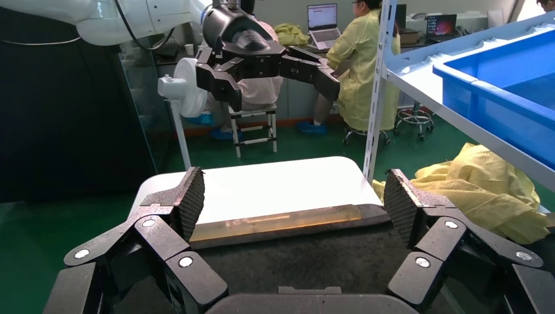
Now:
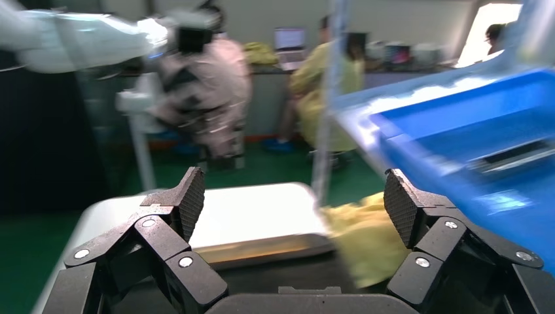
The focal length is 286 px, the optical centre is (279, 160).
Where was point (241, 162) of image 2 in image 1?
[275, 145]
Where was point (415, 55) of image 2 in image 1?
[462, 24]
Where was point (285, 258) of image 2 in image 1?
[341, 228]
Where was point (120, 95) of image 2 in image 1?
[162, 80]
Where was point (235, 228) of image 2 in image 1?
[284, 200]
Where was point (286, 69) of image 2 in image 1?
[321, 48]
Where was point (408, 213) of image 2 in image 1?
on the gripper
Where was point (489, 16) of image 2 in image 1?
out of view
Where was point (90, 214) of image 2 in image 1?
[142, 188]
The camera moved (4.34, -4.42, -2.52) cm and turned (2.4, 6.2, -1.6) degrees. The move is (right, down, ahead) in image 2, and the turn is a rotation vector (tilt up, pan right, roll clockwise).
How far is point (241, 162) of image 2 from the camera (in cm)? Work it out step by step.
In image 1: (275, 145)
Lens distortion: small
With the camera's turn undone = (275, 145) rotated by (-2.4, -6.2, 1.6) degrees = (244, 156)
Parallax in y = 156 - 162 = -6 px, too small to triangulate
Estimated depth: about 252.0 cm
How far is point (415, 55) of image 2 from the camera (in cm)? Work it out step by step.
In image 1: (462, 24)
Lens distortion: small
With the camera's turn undone = (462, 24) rotated by (-2.4, -6.2, 1.6) degrees = (422, 50)
Parallax in x = 422 - 415 = 7 px, too small to triangulate
Estimated depth: about 297.6 cm
